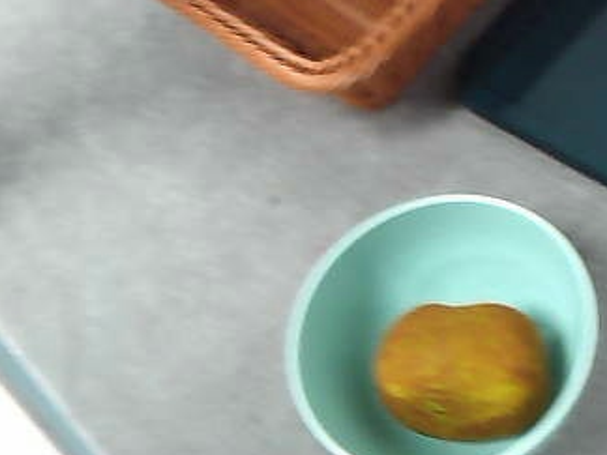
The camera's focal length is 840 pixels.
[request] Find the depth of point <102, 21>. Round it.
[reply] Roughly 0.59 meters from the viewpoint.
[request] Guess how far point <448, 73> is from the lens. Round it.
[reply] 0.45 meters.
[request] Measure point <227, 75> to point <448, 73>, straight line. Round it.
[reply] Estimated: 0.14 meters.
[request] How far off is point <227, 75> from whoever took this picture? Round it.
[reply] The depth is 0.52 meters.
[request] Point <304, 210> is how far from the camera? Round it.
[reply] 0.44 meters.
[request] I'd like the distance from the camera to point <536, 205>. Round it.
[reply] That's 0.39 meters.
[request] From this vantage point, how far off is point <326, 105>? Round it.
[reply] Around 0.47 meters.
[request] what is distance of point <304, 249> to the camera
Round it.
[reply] I'd say 0.43 meters.
